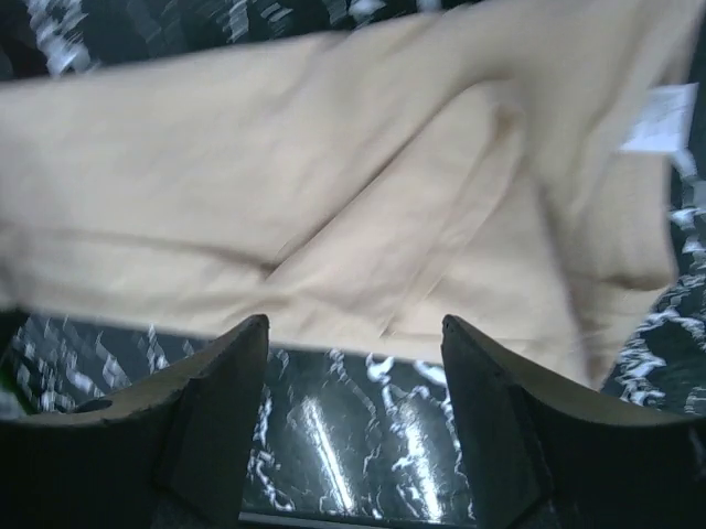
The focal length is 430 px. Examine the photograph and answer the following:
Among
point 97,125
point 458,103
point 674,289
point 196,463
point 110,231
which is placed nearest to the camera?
point 196,463

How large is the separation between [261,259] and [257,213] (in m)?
0.036

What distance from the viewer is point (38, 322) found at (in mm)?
449

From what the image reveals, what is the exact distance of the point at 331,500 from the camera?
43.5 cm

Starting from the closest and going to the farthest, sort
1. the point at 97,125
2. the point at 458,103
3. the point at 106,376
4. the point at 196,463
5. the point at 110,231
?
the point at 196,463 → the point at 458,103 → the point at 97,125 → the point at 110,231 → the point at 106,376

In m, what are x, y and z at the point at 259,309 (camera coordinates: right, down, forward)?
(-0.076, 0.031, 0.336)

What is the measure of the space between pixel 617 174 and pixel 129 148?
1.073ft

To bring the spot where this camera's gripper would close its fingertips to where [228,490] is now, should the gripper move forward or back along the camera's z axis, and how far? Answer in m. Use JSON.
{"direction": "back", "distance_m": 0.046}

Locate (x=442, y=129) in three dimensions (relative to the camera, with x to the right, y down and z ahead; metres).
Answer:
(0.048, -0.079, 0.242)

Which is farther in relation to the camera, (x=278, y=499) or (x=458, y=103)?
(x=278, y=499)

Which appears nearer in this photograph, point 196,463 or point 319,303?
point 196,463

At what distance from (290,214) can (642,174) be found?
0.213 metres

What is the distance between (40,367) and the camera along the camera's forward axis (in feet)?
1.584

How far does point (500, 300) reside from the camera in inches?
10.18

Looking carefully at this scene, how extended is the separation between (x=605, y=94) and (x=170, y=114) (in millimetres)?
269

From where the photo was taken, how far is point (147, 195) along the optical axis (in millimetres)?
333

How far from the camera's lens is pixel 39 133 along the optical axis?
0.342m

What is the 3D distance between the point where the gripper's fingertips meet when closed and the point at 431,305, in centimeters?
13.5

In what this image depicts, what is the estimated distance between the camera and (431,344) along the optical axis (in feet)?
0.944

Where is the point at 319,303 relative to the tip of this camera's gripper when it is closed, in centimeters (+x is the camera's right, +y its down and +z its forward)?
(-2.5, 0.5, 15.8)

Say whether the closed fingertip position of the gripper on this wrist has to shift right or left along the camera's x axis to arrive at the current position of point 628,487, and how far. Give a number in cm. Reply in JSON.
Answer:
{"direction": "right", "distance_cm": 3.5}

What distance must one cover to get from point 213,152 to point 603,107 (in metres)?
0.240

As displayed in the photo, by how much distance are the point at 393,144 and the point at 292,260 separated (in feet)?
0.348

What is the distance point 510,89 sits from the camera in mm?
224

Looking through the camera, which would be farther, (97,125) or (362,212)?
(97,125)

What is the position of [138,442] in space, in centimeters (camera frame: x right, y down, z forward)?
(-3.2, 2.5, 6.2)

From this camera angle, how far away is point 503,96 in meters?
0.226
